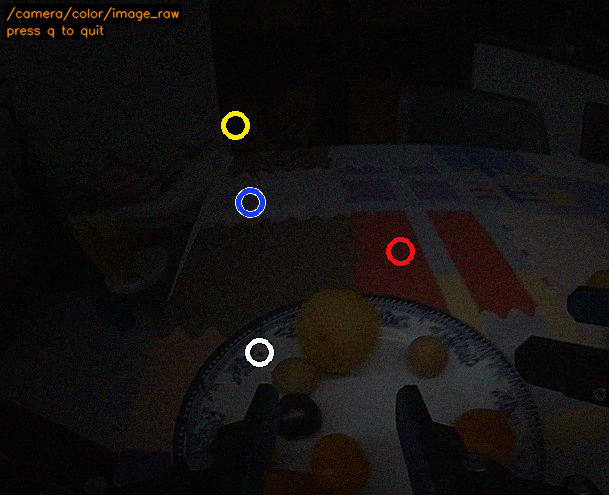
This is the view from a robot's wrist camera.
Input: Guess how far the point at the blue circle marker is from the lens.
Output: About 44.0 cm.
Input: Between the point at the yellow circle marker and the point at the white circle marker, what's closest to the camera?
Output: The point at the white circle marker.
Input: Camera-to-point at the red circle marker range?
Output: About 33.2 cm.
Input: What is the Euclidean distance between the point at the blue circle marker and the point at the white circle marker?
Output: About 24.7 cm.
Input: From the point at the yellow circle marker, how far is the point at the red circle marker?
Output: About 105.3 cm.
